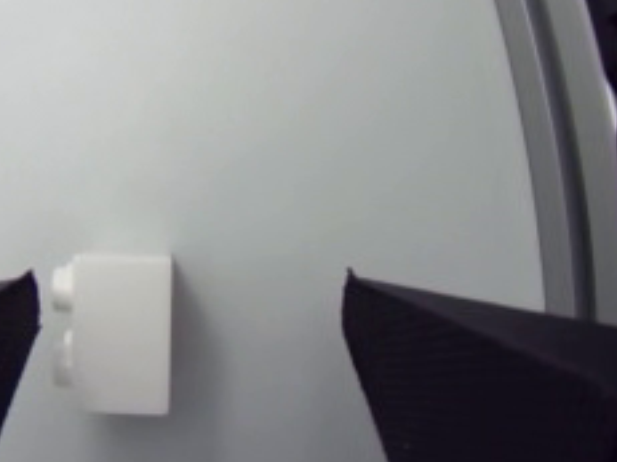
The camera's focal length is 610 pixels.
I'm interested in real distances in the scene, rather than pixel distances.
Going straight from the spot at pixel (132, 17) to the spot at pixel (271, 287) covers 76 mm.
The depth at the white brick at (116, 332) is 111 mm.
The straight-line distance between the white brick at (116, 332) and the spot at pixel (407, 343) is 55 mm.
